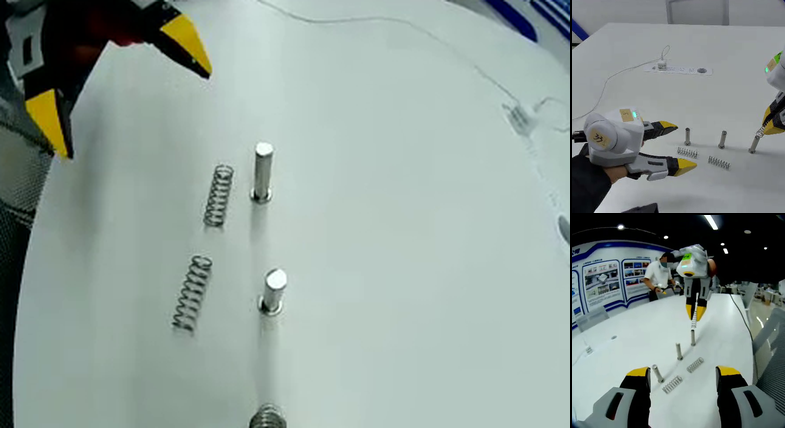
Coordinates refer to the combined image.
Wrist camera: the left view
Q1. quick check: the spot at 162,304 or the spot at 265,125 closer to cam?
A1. Going with the spot at 162,304.

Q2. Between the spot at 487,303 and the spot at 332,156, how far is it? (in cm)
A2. ~19.2 cm

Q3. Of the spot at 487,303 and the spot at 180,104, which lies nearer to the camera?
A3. The spot at 487,303 is nearer the lens.

